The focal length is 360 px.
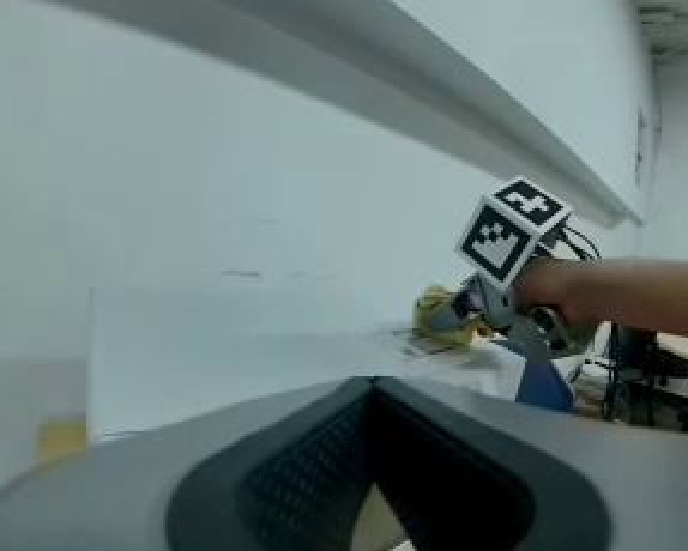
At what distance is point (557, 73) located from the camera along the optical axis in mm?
964

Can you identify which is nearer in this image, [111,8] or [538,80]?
[111,8]

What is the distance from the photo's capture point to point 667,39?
6.578 feet

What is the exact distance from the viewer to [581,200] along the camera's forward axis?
5.499ft

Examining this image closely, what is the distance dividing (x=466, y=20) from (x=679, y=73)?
3334 mm

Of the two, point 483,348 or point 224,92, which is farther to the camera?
point 224,92

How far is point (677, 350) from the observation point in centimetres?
185.1

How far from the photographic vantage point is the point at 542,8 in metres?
0.84

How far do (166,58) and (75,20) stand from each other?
147mm

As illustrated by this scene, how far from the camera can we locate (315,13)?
1.859ft

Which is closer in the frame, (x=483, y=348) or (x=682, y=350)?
(x=483, y=348)

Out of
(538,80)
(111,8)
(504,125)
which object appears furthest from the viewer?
(504,125)

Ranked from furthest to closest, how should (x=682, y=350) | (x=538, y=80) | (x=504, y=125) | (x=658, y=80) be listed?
(x=658, y=80), (x=682, y=350), (x=504, y=125), (x=538, y=80)

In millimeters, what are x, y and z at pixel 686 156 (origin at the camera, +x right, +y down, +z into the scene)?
(2902, -879, 2218)

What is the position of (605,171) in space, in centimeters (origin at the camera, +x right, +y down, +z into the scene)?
(127.3, -46.6, 146.3)

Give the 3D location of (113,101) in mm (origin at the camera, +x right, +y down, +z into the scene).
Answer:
(-336, -238, 433)

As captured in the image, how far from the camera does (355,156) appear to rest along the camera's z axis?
0.72 metres

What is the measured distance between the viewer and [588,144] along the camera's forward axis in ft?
4.09

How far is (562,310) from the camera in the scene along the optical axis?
303mm

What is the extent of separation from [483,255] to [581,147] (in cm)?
128.5

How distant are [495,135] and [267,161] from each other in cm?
78.6

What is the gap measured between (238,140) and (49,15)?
13.66 inches

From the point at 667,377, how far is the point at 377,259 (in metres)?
2.68
